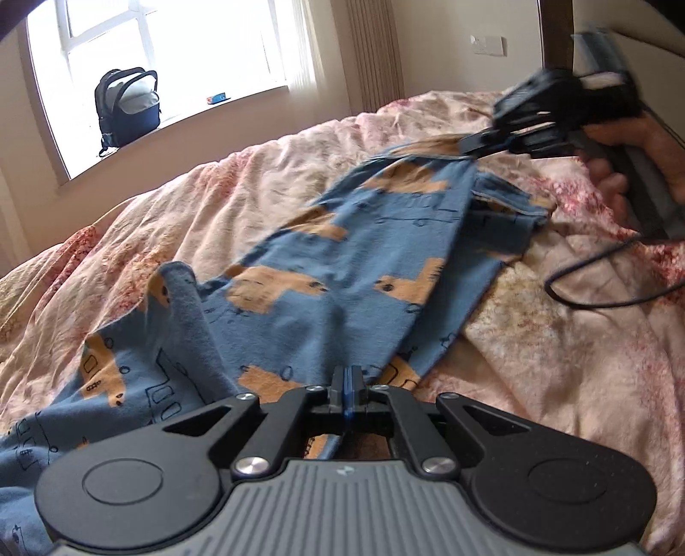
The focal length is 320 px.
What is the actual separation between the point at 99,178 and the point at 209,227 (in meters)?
1.448

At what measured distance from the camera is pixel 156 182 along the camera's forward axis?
1.339 meters

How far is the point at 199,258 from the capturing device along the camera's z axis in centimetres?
29.6

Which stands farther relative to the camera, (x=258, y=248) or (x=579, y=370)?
(x=258, y=248)

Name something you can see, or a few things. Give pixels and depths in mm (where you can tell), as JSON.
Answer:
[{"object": "backpack", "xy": [128, 107], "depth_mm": 1105}, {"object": "dark headboard", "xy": [556, 34]}, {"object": "pink floral bedspread", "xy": [556, 364], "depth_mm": 169}, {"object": "black cable", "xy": [599, 306]}]

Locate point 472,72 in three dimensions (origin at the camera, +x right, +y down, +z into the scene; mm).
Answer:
(566, -1015, 1097)

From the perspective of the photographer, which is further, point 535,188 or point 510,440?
point 535,188

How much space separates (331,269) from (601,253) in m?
0.248

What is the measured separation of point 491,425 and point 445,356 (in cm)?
11.9

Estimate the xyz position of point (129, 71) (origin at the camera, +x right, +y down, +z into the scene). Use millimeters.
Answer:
(-1156, -1193, 1059)

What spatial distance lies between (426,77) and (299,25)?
716mm

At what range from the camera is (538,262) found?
0.235 meters

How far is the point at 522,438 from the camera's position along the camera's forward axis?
0.210 feet

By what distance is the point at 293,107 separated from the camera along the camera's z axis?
148.8cm

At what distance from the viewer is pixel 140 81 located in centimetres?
109.1

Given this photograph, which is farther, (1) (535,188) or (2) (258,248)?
(1) (535,188)

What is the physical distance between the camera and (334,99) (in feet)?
4.755

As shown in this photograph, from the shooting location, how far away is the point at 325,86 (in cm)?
139.0
